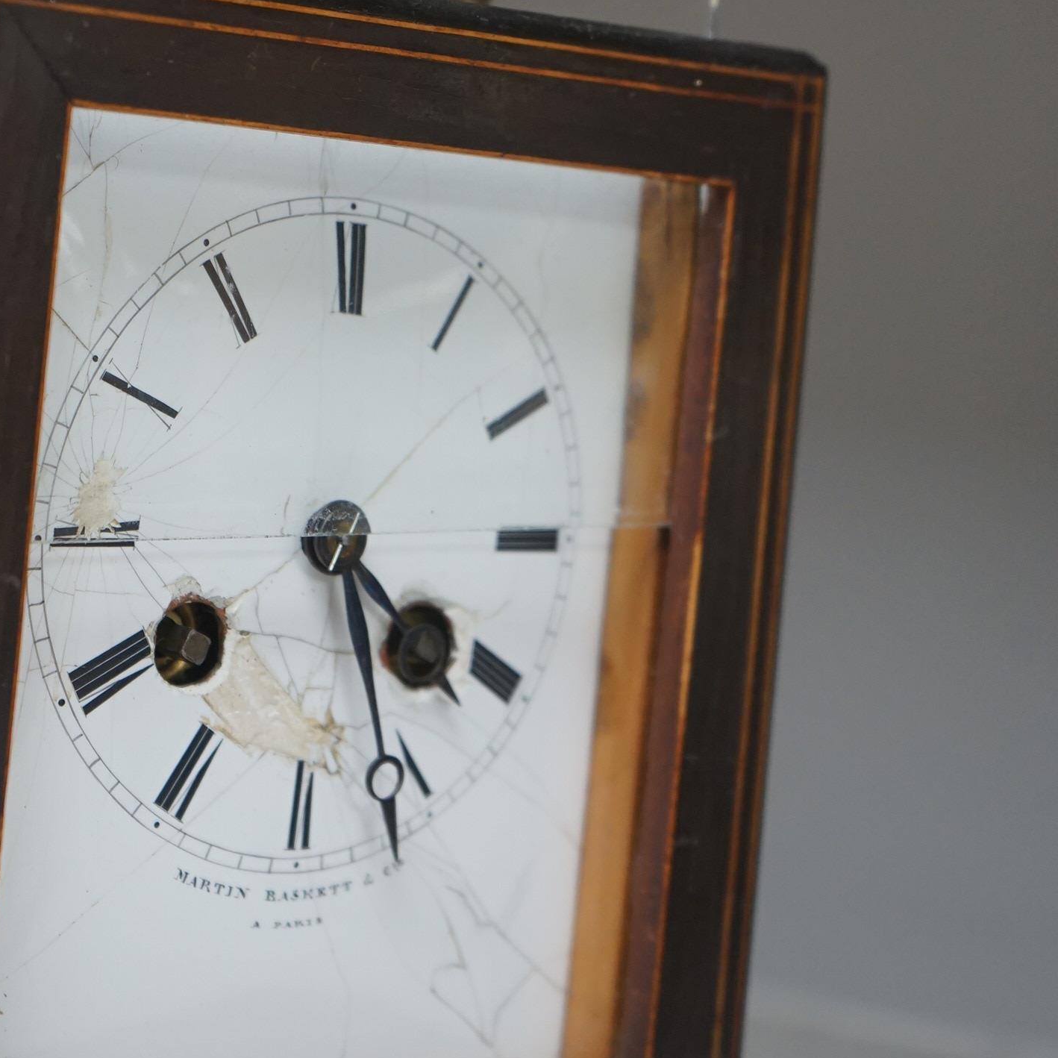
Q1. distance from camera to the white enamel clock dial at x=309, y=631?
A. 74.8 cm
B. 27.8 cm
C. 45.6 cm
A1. C

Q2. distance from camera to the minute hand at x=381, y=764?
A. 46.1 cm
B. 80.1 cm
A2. A

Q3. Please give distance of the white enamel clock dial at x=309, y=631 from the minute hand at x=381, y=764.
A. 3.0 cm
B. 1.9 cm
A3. B

